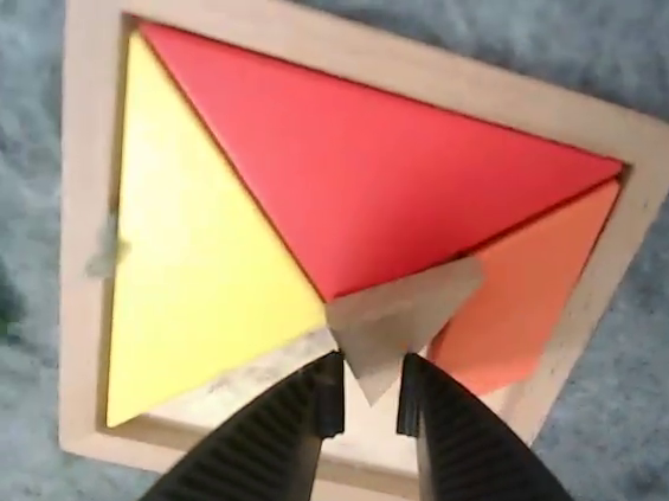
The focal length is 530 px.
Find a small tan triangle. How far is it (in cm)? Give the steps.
Pixel: (403, 310)
Edges: (345, 356), (481, 283)
Apparent size = √((481 - 345)² + (356 - 283)²) = 154 px
Actual size ≈ 3.4 cm
Depth = focal length × actual size / apparent size = 530 × 3.4 / 154 = 11.7 cm
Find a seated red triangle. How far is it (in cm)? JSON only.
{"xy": [354, 166], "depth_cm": 10.8}
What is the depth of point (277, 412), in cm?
10.6
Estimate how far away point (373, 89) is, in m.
0.102
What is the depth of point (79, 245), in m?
0.117
